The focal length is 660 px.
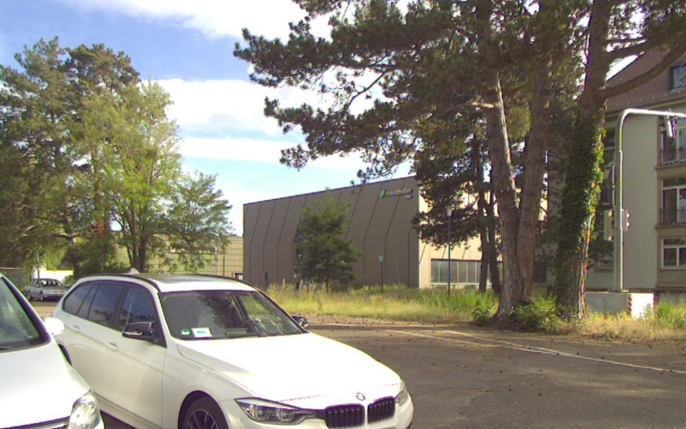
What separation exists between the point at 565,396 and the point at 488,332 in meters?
7.11

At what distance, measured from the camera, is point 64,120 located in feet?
136

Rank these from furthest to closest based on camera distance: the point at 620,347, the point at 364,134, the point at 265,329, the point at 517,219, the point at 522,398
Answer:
the point at 517,219, the point at 364,134, the point at 620,347, the point at 522,398, the point at 265,329

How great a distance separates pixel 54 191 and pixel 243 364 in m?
39.5

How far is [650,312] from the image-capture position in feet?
58.7

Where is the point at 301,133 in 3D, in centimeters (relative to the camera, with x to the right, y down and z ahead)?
(-117, -207, 1788)

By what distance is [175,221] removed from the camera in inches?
1684

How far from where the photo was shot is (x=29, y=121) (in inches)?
1688

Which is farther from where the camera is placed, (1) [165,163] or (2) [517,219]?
(1) [165,163]

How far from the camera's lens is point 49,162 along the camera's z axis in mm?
43133

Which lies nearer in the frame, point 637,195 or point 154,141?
point 154,141

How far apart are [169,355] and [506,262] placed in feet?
47.9

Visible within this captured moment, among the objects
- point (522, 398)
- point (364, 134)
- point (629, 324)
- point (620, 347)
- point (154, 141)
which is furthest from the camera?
point (154, 141)

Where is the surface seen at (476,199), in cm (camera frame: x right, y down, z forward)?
(893, -93, 4694)

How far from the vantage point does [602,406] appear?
7817 millimetres

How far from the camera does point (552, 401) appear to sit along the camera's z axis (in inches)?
310

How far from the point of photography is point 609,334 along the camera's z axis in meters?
15.5

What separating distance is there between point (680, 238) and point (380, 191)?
82.9 ft

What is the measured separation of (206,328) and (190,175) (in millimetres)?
38127

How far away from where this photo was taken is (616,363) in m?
11.1

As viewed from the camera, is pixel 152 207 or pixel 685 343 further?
pixel 152 207

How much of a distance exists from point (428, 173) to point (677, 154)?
47.7 ft

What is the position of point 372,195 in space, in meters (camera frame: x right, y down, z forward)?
(2.47, -1.68, 62.32)
